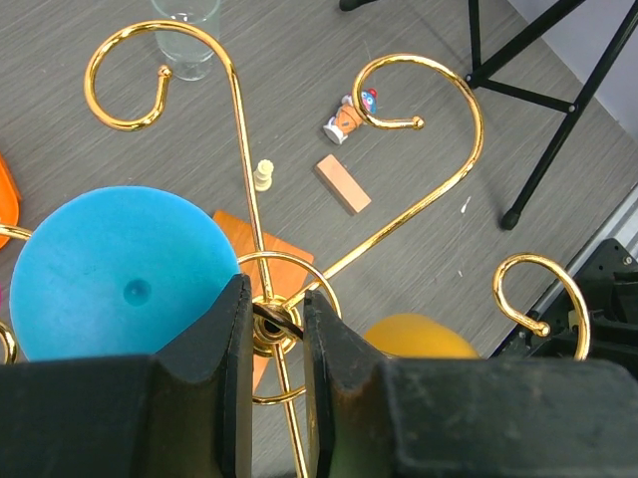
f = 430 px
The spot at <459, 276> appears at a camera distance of 54.8 centimeters.
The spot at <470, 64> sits 61.1 centimeters from the camera.
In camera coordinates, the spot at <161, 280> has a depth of 14.8 centimeters.
